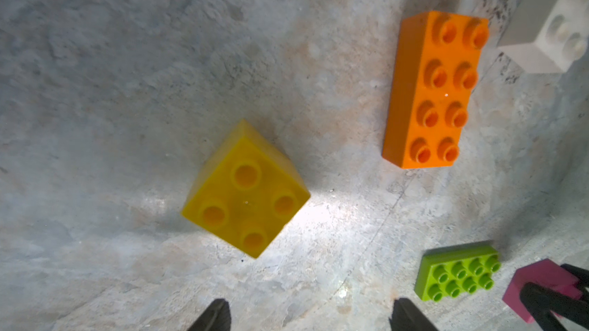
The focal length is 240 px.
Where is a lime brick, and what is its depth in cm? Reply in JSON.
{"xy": [458, 271], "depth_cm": 16.8}
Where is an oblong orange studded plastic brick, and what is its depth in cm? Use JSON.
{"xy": [441, 39], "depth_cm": 9.5}
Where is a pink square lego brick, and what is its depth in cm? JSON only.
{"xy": [543, 273], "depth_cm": 17.0}
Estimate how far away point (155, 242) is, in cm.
11.4
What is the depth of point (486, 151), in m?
0.154
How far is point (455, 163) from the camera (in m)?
0.150
